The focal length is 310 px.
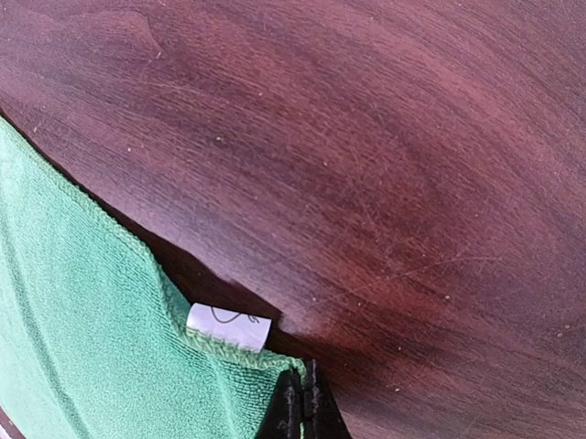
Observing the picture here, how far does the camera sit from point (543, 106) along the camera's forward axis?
70mm

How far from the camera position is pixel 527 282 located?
0.076m

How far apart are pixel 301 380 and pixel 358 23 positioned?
11.3cm

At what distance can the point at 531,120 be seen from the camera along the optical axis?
71 millimetres

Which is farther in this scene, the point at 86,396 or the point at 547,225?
the point at 86,396

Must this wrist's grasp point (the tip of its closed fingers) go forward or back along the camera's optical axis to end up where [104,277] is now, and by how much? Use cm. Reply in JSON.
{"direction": "forward", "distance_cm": 1.8}

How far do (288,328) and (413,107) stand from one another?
0.077 metres

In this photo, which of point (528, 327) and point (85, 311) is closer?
point (528, 327)

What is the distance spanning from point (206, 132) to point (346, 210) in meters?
0.050

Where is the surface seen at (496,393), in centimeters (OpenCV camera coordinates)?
(7.0, 6.2, 8.1)

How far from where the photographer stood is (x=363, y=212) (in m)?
0.086

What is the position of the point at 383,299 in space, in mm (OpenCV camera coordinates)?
(25, 24, 87)

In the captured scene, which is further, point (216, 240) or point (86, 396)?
point (86, 396)

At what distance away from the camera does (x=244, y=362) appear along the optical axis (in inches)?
3.77

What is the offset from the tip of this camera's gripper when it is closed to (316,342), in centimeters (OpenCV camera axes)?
(0.4, -1.5, 0.1)

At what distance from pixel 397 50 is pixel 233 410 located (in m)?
0.136

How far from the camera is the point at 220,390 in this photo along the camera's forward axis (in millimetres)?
102

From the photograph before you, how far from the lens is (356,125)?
8.4 centimetres

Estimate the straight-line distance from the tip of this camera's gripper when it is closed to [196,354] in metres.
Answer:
0.040

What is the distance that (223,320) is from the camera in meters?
0.097

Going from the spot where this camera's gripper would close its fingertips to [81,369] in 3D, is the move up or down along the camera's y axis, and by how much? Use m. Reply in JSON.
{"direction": "down", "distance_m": 0.026}

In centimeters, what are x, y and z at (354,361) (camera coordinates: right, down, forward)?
(1.8, 4.6, 9.1)

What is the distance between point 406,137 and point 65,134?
140mm

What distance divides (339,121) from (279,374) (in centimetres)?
7.7

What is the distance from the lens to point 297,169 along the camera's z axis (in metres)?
0.089
